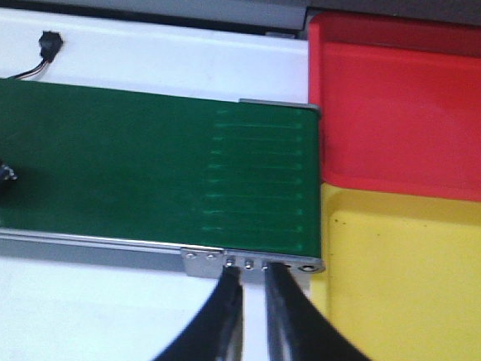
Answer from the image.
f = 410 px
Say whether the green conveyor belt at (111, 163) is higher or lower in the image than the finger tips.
In the image, the green conveyor belt at (111, 163) appears higher than the finger tips.
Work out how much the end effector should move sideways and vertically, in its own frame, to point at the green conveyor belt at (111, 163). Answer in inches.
The gripper should go 4.8 in left and 1.3 in down.
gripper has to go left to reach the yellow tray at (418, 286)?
no
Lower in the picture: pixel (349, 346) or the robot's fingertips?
Pixel (349, 346) is lower in the picture.
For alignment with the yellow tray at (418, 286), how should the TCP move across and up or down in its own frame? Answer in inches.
The sideways and vertical offset from the gripper's axis to the yellow tray at (418, 286) is 5.8 in right and 5.8 in down.
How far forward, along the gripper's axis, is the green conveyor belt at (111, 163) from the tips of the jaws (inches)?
Around 9.1 in forward.
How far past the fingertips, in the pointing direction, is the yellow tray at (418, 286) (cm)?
Roughly 22.4 cm ahead of the tips.
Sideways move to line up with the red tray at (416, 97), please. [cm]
19.1 cm right, approximately.
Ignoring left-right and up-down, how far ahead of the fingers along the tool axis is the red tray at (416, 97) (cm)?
The red tray at (416, 97): 39.7 cm.
